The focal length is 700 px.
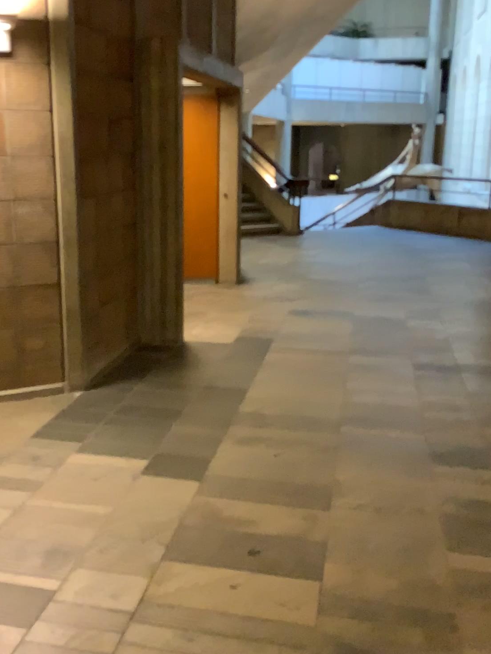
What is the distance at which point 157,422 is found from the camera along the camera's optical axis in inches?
155

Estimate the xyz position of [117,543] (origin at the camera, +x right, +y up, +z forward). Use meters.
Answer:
(-0.51, -0.85, 2.79)

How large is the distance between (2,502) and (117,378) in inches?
63.9

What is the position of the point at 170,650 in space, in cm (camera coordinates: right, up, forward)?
(-23, -100, 223)

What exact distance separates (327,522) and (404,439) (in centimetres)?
103

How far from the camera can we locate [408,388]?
15.1 feet

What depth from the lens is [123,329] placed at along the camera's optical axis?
4.88m

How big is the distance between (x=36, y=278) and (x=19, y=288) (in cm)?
11

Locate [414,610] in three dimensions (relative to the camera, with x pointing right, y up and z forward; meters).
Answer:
(0.57, -0.96, 2.46)

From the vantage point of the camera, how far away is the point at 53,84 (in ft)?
12.9

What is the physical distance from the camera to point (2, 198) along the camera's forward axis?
3.94 meters

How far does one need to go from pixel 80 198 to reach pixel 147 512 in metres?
2.07

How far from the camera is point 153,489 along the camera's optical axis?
3.21m

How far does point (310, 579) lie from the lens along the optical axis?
2599mm

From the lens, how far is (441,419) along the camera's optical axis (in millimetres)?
4139

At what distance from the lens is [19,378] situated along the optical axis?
14.0 ft

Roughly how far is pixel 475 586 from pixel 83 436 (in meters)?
2.07
